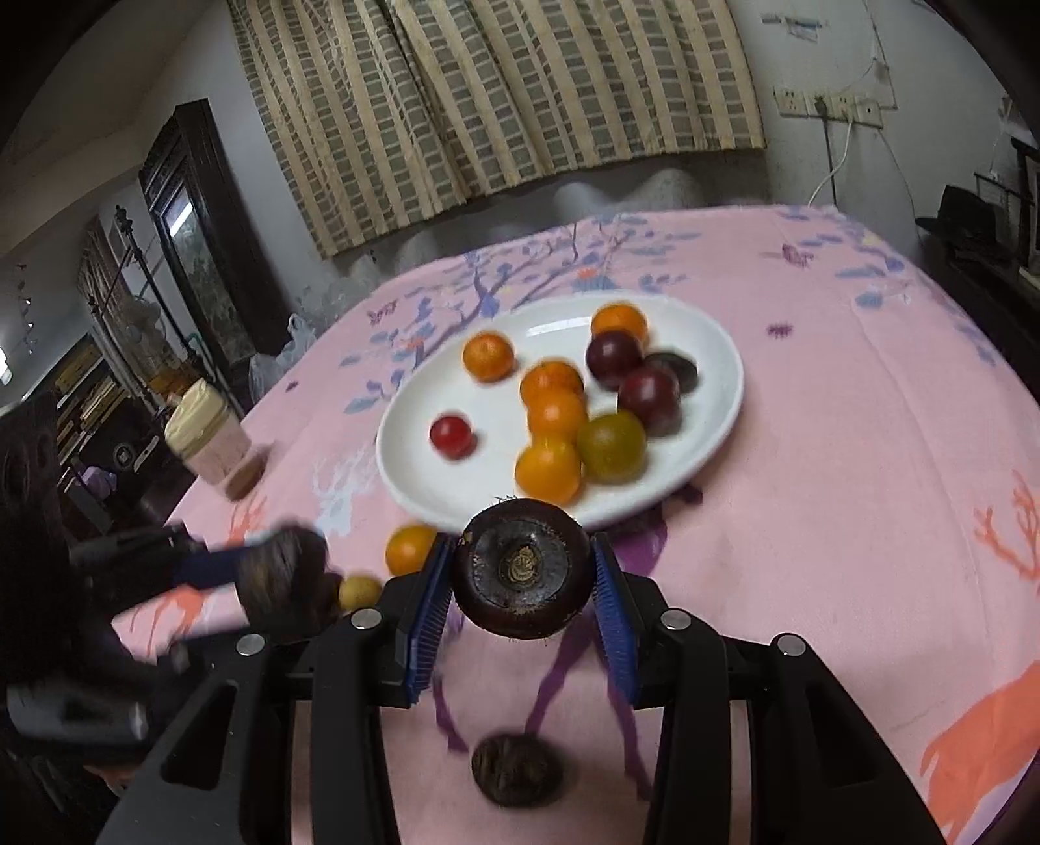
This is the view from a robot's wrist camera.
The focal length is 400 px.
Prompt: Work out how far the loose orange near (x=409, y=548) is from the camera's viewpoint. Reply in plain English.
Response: The depth of the loose orange near (x=409, y=548) is 19.9 centimeters.

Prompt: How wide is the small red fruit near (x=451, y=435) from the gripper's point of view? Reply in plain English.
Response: The estimated width of the small red fruit near (x=451, y=435) is 2.9 centimeters.

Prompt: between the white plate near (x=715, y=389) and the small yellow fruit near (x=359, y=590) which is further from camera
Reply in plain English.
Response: Of the white plate near (x=715, y=389) and the small yellow fruit near (x=359, y=590), the one with the larger depth is the white plate.

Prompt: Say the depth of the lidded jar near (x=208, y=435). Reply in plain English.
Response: The photo places the lidded jar near (x=208, y=435) at a depth of 31.6 centimeters.

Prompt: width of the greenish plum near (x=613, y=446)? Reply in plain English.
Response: A gripper closing on the greenish plum near (x=613, y=446) needs an opening of about 3.5 centimeters.

